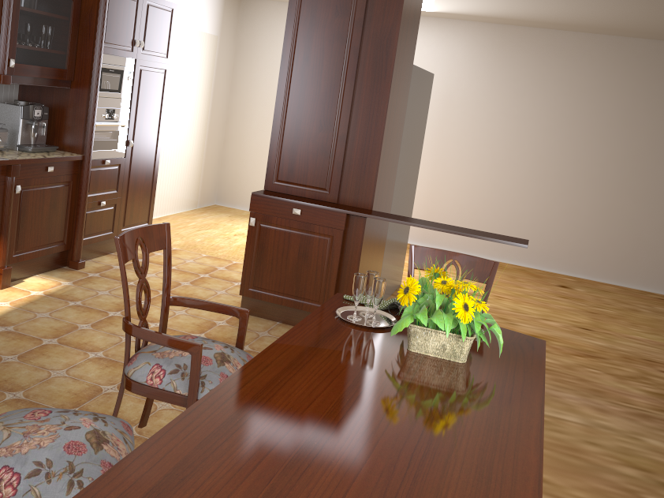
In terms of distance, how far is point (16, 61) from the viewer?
13.8 ft

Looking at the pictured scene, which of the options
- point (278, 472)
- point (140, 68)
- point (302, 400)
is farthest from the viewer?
point (140, 68)

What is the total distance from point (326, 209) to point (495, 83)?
375 centimetres

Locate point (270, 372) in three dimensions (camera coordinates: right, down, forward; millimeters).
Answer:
(-153, 305, 1787)

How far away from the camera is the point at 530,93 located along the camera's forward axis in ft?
23.2

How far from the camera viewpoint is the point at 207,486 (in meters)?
1.27

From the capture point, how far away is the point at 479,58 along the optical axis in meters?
7.17

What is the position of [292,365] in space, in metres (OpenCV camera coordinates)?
(-0.10, 0.30, 1.85)

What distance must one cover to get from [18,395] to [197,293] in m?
1.84

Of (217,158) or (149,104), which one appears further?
(217,158)

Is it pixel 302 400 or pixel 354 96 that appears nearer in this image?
pixel 302 400

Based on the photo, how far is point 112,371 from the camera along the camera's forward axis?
344 centimetres

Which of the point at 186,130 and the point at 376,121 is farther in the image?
the point at 186,130

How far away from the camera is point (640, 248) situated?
7.03 m

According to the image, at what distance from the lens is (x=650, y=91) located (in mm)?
6751

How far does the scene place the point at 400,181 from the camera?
16.4 ft

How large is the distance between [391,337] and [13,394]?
1.83 m

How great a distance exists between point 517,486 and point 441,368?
1.90 ft

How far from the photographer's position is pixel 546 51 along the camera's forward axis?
6.97 m

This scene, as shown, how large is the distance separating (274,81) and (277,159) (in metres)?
3.72

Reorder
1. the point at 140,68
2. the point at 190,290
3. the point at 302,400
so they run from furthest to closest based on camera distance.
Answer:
1. the point at 140,68
2. the point at 190,290
3. the point at 302,400

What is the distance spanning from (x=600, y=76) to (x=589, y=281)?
81.1 inches

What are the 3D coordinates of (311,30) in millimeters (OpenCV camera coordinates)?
(-125, -1357, 4227)
